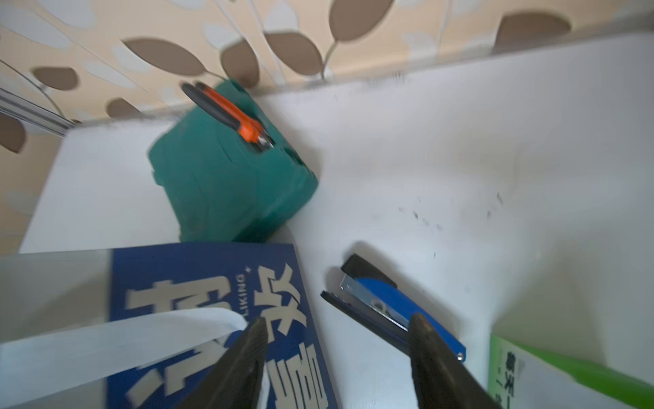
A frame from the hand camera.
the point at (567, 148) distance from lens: 28.0 cm
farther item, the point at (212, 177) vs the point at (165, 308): the point at (212, 177)
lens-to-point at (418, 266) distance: 28.1 cm
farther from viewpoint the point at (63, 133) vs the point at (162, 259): the point at (63, 133)
